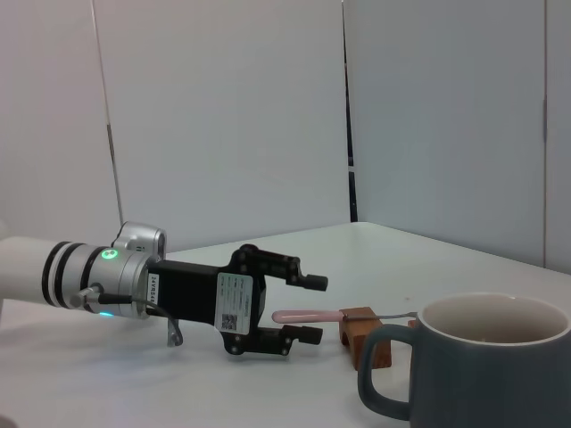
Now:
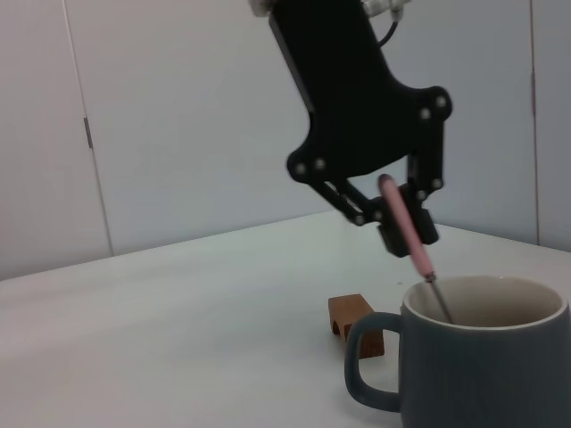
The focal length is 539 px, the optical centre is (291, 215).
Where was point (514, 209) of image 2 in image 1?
[521, 231]
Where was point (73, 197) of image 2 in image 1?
[91, 200]
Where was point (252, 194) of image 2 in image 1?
[264, 205]
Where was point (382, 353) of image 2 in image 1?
[389, 365]
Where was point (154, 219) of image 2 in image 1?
[168, 225]
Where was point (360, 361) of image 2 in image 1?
[373, 372]
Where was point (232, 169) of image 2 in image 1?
[246, 179]
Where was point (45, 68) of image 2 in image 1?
[71, 74]
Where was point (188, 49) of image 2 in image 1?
[209, 61]
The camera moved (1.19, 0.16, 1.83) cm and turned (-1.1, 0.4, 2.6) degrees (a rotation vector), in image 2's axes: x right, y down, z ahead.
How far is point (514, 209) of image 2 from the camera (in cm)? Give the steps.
In image 1: (521, 231)
Lens distortion: small
Corrected for the turn = (521, 231) rotated by (1.1, -0.4, -2.6) degrees = (517, 210)
Shift in x = 517 - 514 = 3 px, too small to triangulate
Estimated depth ~ 67.5 cm
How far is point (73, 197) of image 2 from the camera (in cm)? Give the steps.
In image 1: (91, 200)
Lens distortion: small
Corrected for the turn = (91, 200) rotated by (1.1, -0.4, -2.6) degrees = (86, 199)
Shift in x = 86 - 73 = 13 px
Pixels from centre = 86 - 291 = -205 px
Depth = (focal length * move right - pixels from centre * move ahead) / shift = (539 * 1.19 - (-205) * 1.83) / 13 = (641.41 - (-375.15)) / 13 = 1016.56 / 13 = 78.2 cm
